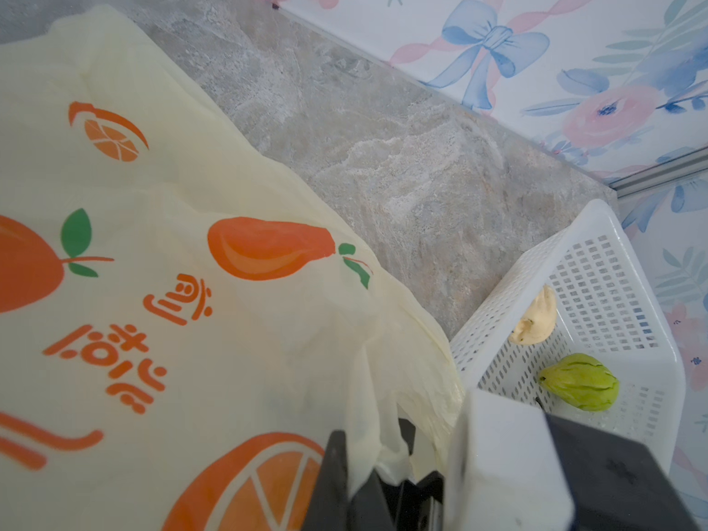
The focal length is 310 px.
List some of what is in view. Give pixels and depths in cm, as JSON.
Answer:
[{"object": "green pear", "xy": [579, 381], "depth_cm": 39.1}, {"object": "white perforated basket", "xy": [599, 256], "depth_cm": 42.0}]

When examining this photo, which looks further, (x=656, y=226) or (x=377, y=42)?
(x=656, y=226)

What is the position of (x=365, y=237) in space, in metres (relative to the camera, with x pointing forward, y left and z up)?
(0.321, -0.012, 0.027)

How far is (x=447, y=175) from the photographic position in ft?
1.32

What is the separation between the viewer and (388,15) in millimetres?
352

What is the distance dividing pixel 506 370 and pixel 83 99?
477mm

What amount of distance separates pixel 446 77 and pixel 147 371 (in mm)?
462

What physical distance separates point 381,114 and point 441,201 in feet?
0.40

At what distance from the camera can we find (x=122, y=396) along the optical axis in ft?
0.52

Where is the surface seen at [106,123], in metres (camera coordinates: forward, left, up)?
(0.198, 0.162, 0.087)

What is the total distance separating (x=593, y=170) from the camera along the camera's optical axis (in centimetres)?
61.9

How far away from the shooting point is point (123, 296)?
6.91 inches

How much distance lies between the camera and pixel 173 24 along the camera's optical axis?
0.26m

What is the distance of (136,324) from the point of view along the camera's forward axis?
0.567 ft

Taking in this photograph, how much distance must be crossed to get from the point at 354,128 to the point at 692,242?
652 mm

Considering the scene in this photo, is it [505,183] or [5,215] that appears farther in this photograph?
[505,183]

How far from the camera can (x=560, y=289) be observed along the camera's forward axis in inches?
18.33

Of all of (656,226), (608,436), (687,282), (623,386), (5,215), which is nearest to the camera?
(608,436)
